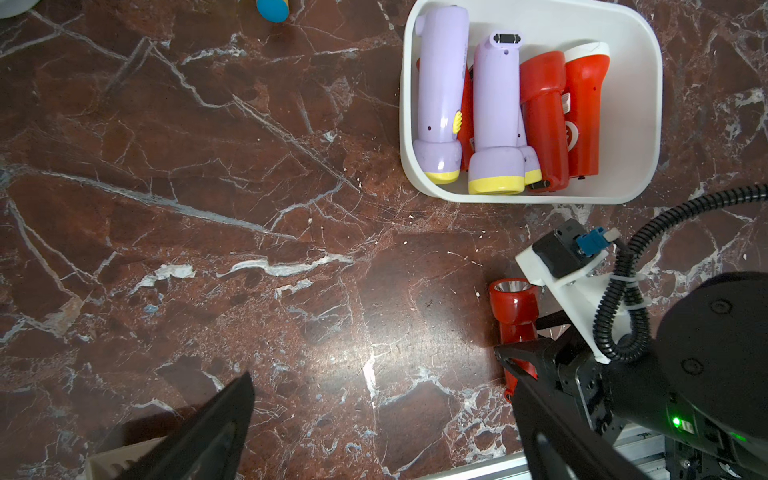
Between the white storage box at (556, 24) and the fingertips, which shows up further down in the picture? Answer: The fingertips
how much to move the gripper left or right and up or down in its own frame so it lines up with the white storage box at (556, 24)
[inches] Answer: Right: 6.3 in and up: 5.6 in
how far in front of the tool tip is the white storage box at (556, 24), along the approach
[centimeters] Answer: 24.3 cm
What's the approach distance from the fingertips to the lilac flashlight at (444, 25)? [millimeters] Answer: 178 mm
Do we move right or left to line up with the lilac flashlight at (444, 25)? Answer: Right
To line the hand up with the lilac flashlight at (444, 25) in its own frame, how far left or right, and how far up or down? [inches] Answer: Right: 1.8 in and up: 5.1 in
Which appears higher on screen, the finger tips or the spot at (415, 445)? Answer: The finger tips
